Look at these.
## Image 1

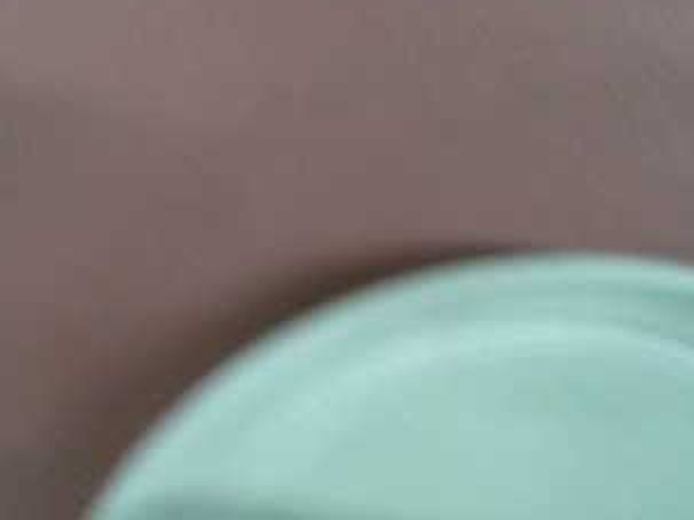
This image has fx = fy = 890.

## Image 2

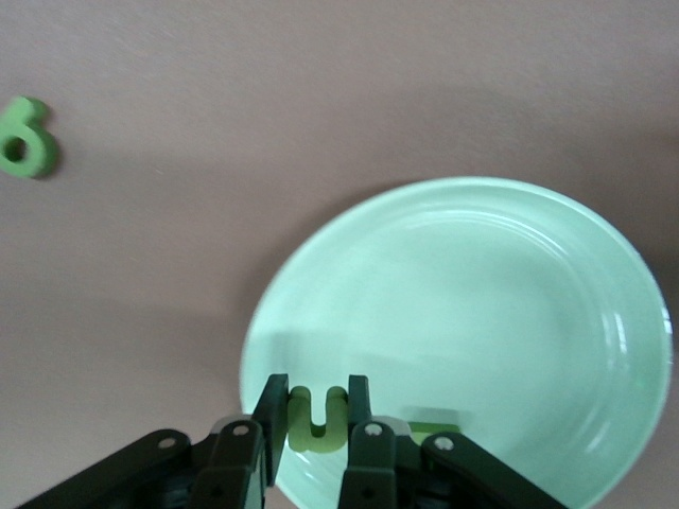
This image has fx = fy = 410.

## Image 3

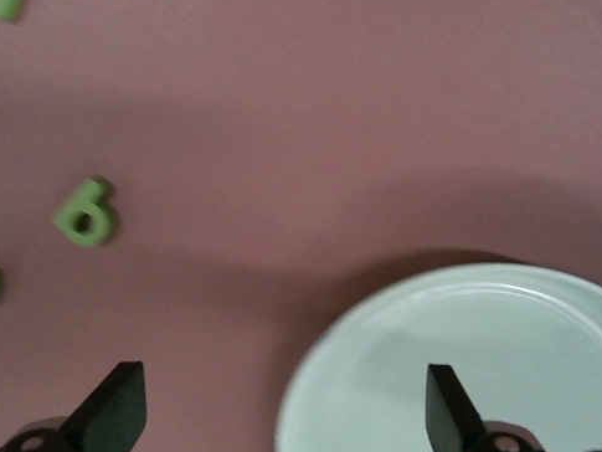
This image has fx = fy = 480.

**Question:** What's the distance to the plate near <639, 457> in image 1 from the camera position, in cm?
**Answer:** 18.4 cm

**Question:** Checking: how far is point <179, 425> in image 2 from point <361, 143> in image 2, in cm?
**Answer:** 17.8 cm

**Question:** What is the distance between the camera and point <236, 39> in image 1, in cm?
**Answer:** 17.1 cm

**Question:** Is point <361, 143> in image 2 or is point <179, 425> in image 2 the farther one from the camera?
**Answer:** point <179, 425> in image 2

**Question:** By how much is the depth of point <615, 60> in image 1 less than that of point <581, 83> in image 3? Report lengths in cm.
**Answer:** 3.3 cm

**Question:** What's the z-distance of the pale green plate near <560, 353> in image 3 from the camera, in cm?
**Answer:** 23.8 cm

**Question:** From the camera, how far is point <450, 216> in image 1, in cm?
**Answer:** 17.9 cm

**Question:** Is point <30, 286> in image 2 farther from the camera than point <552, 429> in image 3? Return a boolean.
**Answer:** false

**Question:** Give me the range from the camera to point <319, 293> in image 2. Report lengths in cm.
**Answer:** 19.7 cm

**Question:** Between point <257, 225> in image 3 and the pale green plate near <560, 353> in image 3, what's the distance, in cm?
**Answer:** 16.5 cm

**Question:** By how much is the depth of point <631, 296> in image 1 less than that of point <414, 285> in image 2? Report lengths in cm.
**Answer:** 3.9 cm

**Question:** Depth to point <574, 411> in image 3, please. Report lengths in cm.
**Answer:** 24.6 cm

